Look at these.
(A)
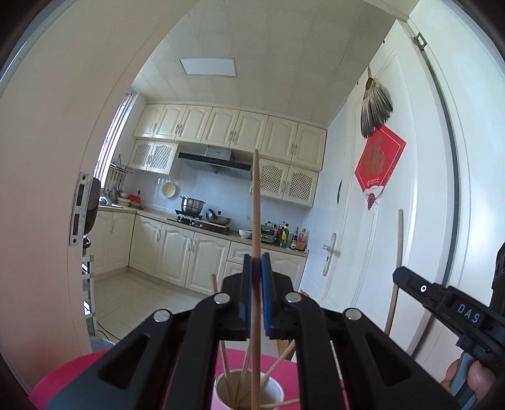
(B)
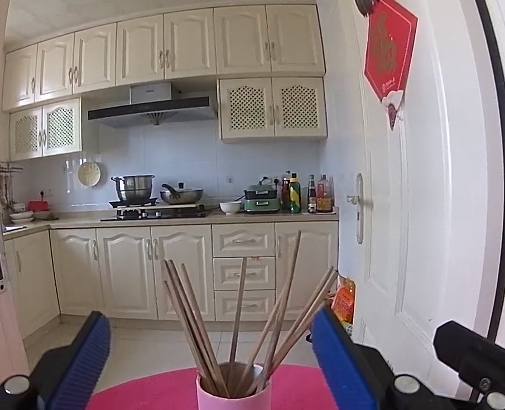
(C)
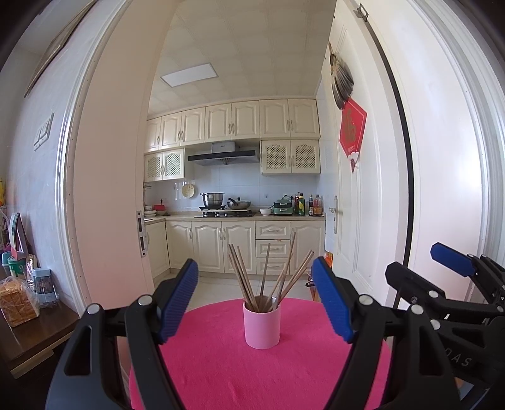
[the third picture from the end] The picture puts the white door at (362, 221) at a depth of 2.4 feet.
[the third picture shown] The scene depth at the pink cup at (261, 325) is 1.2 feet.
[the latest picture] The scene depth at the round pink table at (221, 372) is 0.9 feet.
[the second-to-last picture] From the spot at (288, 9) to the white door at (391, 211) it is 6.4 feet.
